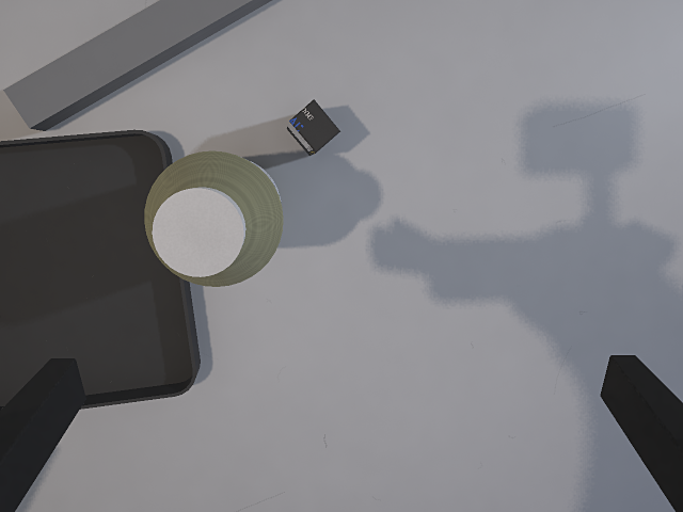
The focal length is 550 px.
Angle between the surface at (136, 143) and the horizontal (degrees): 0
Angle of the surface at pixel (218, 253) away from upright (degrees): 90
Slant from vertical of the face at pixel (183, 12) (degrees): 90
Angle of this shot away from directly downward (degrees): 11
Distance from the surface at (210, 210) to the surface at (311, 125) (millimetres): 126
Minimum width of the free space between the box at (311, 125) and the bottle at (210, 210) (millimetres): 27
